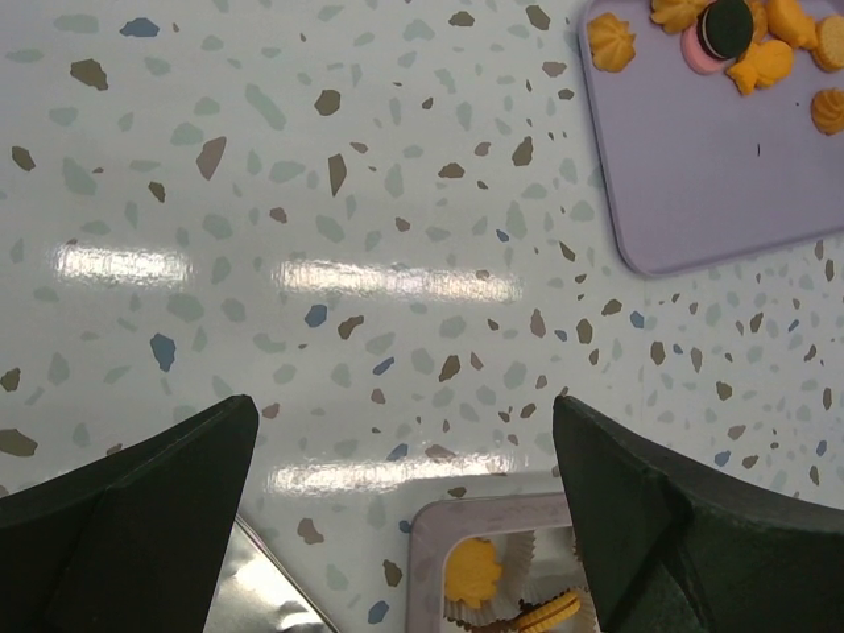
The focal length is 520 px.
If the image were rotated 90 degrees clockwise, would the pleated paper cup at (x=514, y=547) be below or above the pink cookie? Return JSON.
Answer: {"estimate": "above"}
If the column index for the pink cookie were accidentally copied from the pleated paper cup, would it be too small or too large, with columns numbered left to right? Return JSON.
Answer: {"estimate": "too small"}
After turning the picture upside down, would the pink cookie end up nearer the bottom edge than the pleated paper cup? Return JSON.
Answer: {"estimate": "yes"}
